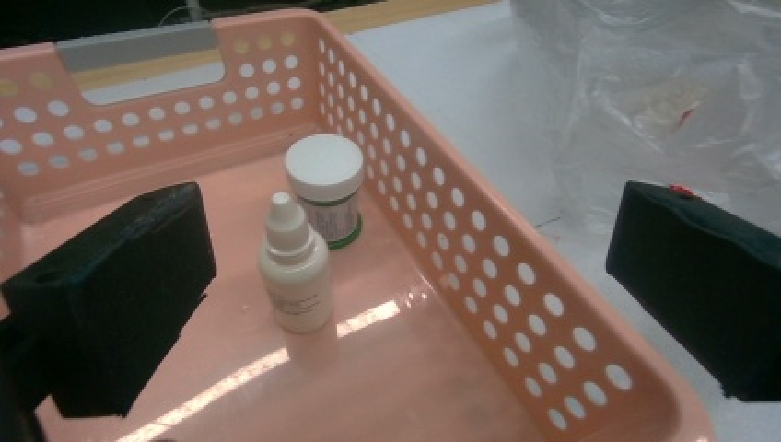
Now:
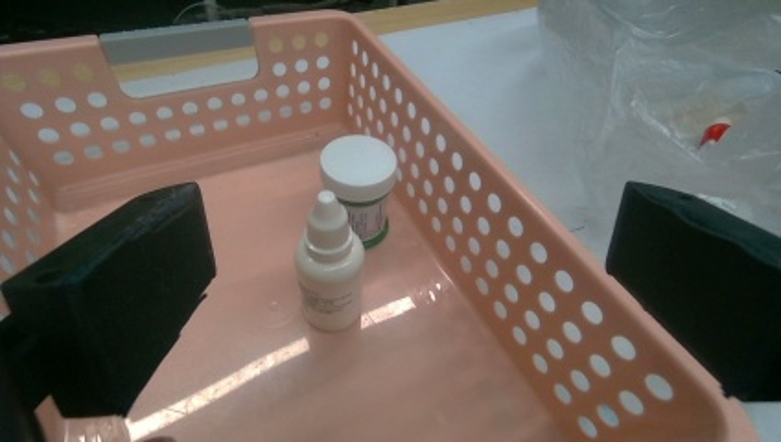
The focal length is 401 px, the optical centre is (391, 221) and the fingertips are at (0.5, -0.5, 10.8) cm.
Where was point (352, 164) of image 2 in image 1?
[317, 163]
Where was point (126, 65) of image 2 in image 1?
[86, 72]
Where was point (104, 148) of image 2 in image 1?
[69, 157]
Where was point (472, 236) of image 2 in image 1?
[440, 232]
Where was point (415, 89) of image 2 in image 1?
[378, 85]
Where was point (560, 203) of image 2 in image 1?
[535, 195]
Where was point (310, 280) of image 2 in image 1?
[273, 283]
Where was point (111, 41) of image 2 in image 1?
[68, 48]
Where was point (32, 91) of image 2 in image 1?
out of view
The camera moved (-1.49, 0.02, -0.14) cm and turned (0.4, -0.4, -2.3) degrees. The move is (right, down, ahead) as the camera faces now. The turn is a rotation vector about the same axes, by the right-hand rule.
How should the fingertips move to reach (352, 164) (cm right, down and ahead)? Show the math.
In image 1: (317, 163)
Lens distortion: small
Without the rotation = (317, 163) rotated by (-0.4, 0.4, 2.3) degrees = (322, 163)
Shift in x = 322 − 352 = -30 px
Pixels from centre = 322 − 391 = -69 px
Depth = (focal length × move right − pixels from centre × move ahead) ÷ shift = (401 × (-1.49) − (-69) × (-0.14)) ÷ (-30) = (-597.49 − 9.66) ÷ (-30) = -607.15 ÷ (-30) = 20.2 cm
Right of the camera = (x − centre x) × depth ÷ focal length = (352 − 391) × 20.2 ÷ 401 = -2.0 cm
Down from the camera = (y − centre y) × depth ÷ focal length = (164 − 221) × 20.2 ÷ 401 = -2.9 cm
From the fingertips = (right, down, depth) − fingertips = (-2.0, -2.9, 20.2) − (0.5, -0.5, 10.8) = (-2.5, -2.4, 9.4) cm
Between the fingers? no
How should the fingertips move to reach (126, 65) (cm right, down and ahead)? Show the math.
In image 1: (86, 72)
Lens distortion: small
Without the rotation = (86, 72) rotated by (-0.4, 0.4, 2.3) degrees = (97, 64)
Shift in x = 97 − 126 = -29 px
Pixels from centre = 97 − 391 = -294 px
Depth = (focal length × move right − pixels from centre × move ahead) ÷ shift = (401 × (-1.49) − (-294) × (-0.14)) ÷ (-29) = (-597.49 − 41.16) ÷ (-29) = -638.65 ÷ (-29) = 22.0 cm
Right of the camera ≈ -14.7 cm
Down from the camera ≈ -8.7 cm
From the fingertips = (right, down, depth) − fingertips = (-14.7, -8.7, 22.0) − (0.5, -0.5, 10.8) = (-15.2, -8.2, 11.2) cm
Between the fingers? no
